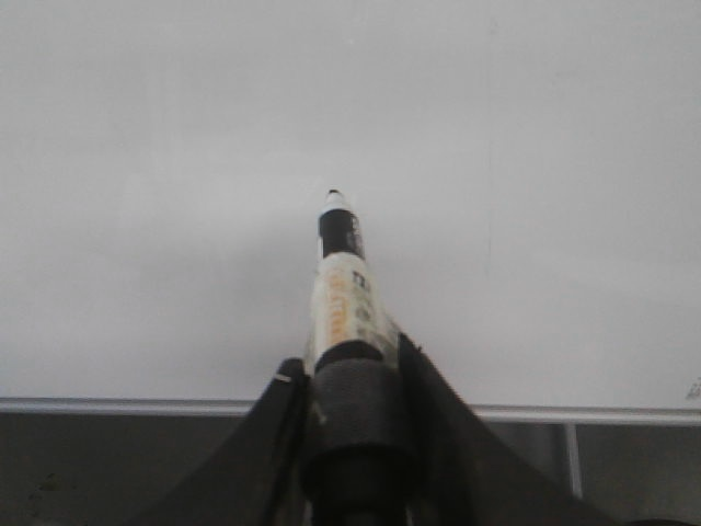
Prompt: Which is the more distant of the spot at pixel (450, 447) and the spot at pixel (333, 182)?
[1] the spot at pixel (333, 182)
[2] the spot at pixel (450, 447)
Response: 1

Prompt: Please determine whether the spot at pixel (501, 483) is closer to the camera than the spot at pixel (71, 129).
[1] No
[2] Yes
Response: 2

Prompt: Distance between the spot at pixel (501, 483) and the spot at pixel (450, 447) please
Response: 0.009 meters.

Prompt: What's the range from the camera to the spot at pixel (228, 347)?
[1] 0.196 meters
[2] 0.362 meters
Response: 2

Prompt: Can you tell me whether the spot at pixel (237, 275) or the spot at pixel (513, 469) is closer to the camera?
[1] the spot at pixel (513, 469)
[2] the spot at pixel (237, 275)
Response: 1

